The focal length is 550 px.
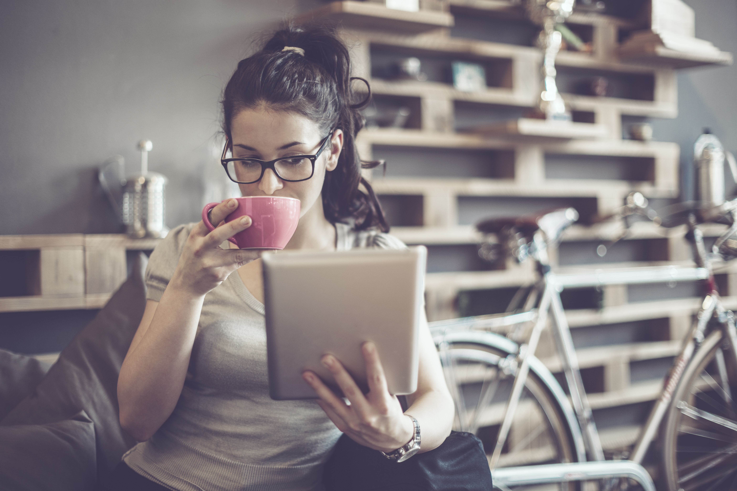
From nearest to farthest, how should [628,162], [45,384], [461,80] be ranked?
1. [45,384]
2. [461,80]
3. [628,162]

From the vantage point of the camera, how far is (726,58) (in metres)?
2.51

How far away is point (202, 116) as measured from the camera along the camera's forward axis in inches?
74.5

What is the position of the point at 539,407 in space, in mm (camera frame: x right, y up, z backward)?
(571, -540, -1829)

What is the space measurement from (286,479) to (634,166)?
7.75 feet

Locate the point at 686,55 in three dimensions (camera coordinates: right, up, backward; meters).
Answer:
(1.41, 0.85, -2.44)

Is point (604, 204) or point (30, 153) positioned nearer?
point (30, 153)

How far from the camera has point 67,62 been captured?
1.71m

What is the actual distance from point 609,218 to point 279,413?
1.65 metres

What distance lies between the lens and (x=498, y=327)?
83.8 inches

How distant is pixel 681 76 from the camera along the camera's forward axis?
2.79 meters

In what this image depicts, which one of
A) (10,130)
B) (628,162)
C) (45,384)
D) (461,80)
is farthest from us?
(628,162)

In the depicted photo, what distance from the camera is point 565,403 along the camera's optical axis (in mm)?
1833

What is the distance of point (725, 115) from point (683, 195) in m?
0.56

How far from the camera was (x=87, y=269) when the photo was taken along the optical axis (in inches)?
63.3

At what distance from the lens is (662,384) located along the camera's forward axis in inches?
76.7

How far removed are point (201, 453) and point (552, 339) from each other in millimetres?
1603

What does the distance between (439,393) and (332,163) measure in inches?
20.7

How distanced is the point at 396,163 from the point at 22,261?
1332 millimetres

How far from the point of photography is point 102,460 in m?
1.21

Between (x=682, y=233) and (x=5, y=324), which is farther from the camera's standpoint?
(x=682, y=233)

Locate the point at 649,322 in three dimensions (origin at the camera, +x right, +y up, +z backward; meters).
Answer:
(1.34, -0.37, -2.62)

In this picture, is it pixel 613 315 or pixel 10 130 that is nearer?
pixel 10 130
